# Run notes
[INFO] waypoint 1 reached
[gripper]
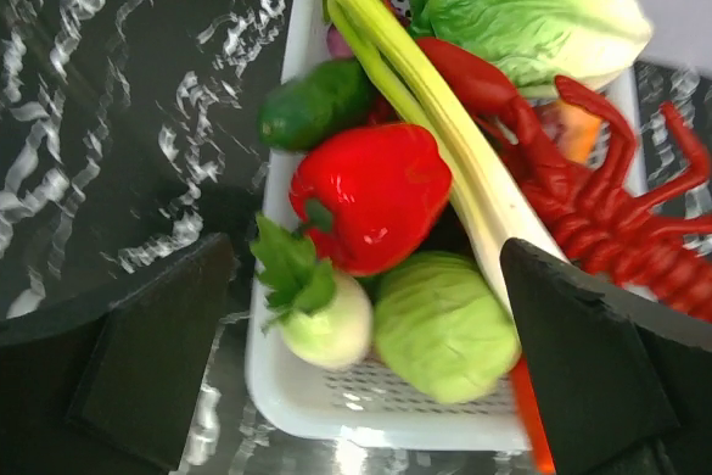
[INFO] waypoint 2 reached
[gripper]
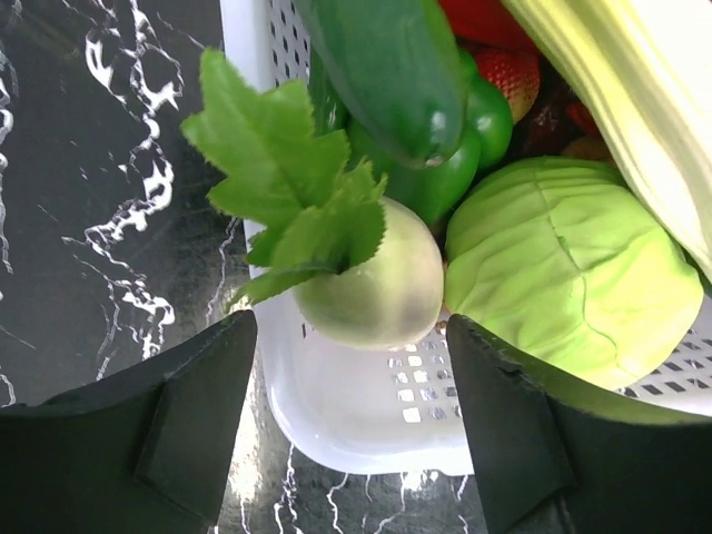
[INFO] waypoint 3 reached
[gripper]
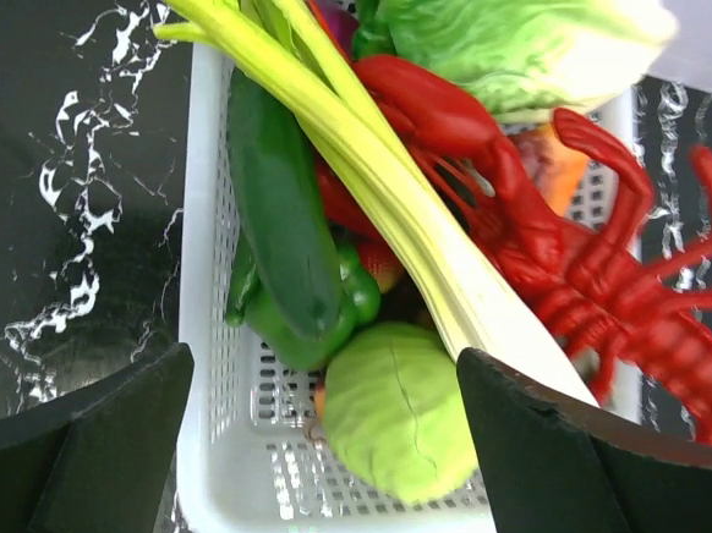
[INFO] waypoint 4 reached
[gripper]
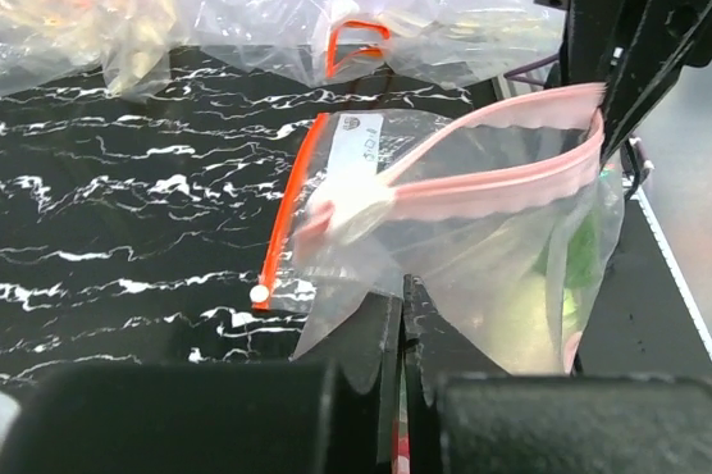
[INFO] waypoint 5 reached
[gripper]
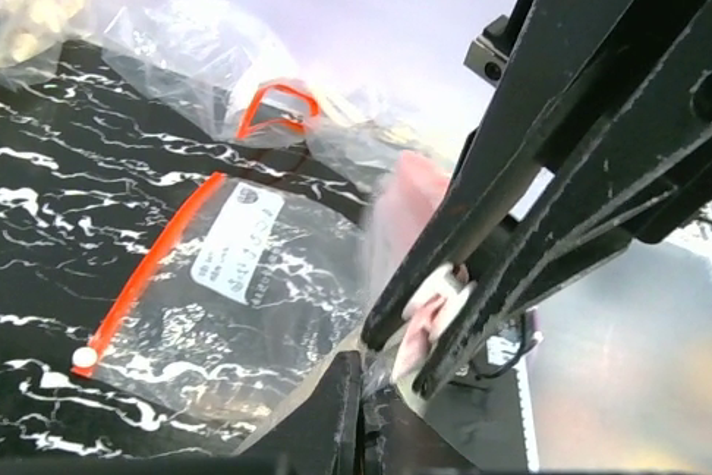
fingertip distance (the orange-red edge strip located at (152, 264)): 41.7 cm.
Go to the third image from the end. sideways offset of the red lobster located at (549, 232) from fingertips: 10.9 cm to the right.
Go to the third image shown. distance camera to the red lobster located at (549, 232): 23.3 cm.
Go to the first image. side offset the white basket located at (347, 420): 1.3 cm to the left.
